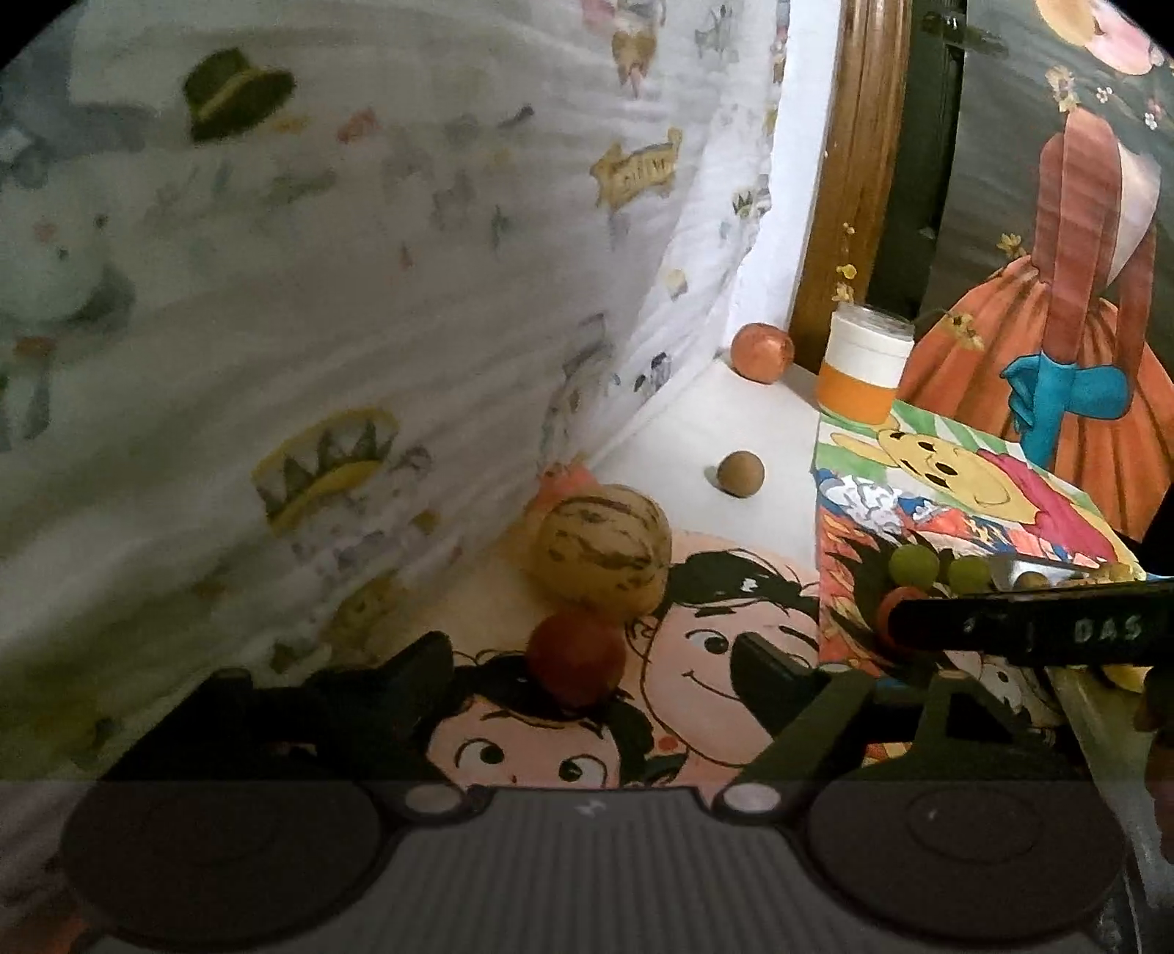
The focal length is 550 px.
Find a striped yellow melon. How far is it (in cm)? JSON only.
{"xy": [604, 547], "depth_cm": 17.7}
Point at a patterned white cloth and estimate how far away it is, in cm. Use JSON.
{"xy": [331, 294], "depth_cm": 7.5}
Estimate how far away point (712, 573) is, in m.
0.242
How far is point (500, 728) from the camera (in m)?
0.154
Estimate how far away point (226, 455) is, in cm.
6.6
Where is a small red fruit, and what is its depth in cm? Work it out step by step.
Location: (577, 659)
Endpoints: (530, 636), (619, 682)
Apparent size = √((619 - 530)² + (682 - 636)²) = 100 px
Real size ≈ 3.1 cm
Distance from the camera = focal length · real size / apparent size = 550 · 3.1 / 100 = 17.1 cm
